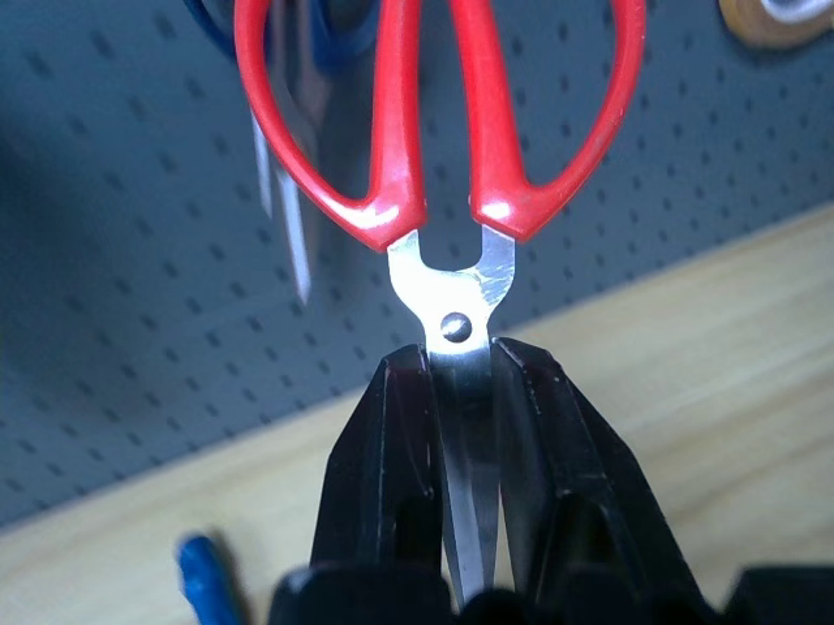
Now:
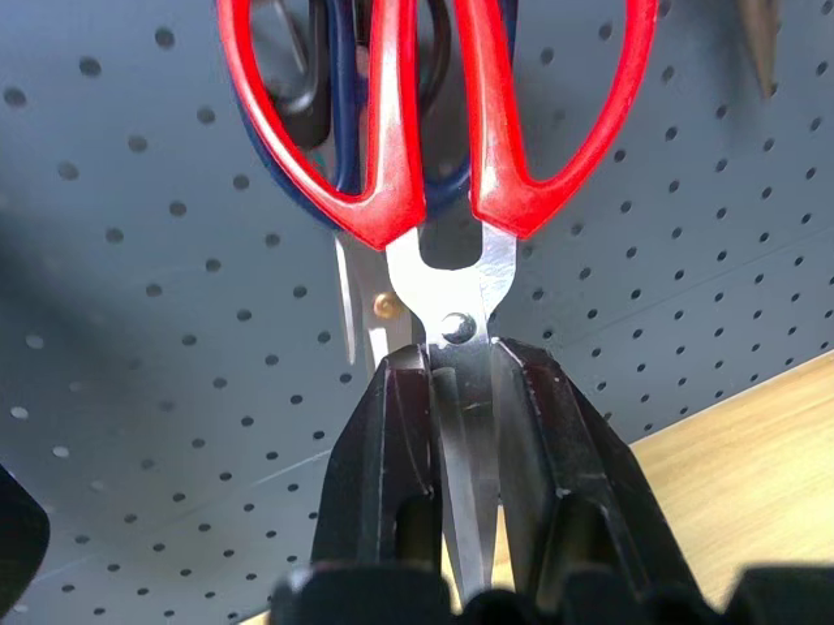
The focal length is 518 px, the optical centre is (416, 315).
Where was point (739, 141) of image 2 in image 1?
hidden
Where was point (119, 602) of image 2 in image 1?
[55, 441]
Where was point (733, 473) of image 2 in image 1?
[607, 348]
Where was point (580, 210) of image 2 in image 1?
hidden
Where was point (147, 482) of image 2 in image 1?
[82, 321]
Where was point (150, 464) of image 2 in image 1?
[84, 303]
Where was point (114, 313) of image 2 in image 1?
[48, 145]
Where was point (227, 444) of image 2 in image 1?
[158, 290]
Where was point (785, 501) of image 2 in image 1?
[643, 370]
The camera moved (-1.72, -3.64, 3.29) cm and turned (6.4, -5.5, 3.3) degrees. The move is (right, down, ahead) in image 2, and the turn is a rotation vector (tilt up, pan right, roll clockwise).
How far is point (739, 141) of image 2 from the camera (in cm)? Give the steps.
In image 1: hidden, so can't triangulate
Estimated depth ≈ 21.8 cm
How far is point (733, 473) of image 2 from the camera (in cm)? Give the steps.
In image 1: (607, 348)
Lens distortion: small
Corrected for the turn = (607, 348) rotated by (-6.4, 5.5, -3.3) degrees = (672, 396)
Shift in y = 396 − 473 = -77 px
Pixels from centre = 396 − 315 = 81 px
Depth = (focal length × move down − pixels from centre × move ahead) / shift = (518 × (-3.64) − 81 × 3.29) / (-77) = (-1885.52 − 266.49) / (-77) = -2152.01 / (-77) = 27.9 cm
